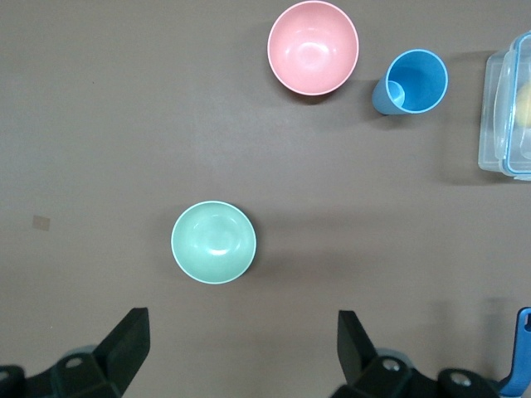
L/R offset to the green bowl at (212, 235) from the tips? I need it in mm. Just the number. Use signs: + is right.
-81

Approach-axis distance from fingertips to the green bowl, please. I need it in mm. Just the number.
393

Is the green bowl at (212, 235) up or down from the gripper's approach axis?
down

